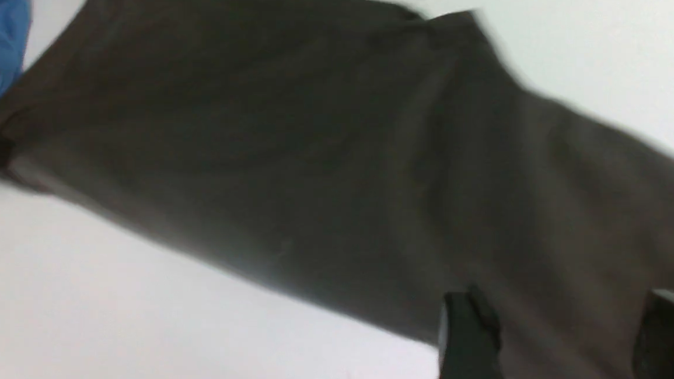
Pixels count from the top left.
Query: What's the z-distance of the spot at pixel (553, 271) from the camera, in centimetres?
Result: Roughly 30.0cm
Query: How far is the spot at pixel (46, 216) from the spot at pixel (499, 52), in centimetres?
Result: Roughly 40.9cm
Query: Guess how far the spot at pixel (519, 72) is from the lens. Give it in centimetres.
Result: Roughly 38.5cm
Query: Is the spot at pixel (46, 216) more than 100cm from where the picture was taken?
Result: No
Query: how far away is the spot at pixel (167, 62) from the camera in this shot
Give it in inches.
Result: Roughly 19.5in
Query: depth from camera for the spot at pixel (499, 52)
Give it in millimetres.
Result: Roughly 397mm
